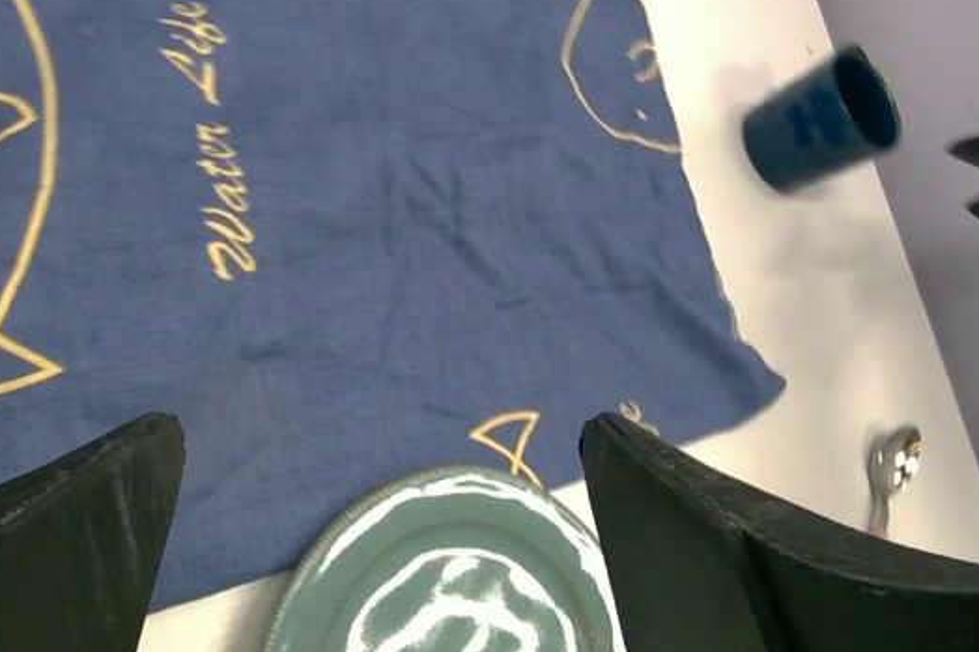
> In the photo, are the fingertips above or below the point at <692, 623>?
above
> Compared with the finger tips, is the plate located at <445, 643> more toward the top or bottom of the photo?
bottom
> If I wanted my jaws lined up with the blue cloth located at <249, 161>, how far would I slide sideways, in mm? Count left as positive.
+73
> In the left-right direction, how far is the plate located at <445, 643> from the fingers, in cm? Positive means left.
-2.3
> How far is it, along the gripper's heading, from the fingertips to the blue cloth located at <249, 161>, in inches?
8.5
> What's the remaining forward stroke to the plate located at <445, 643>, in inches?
1.1
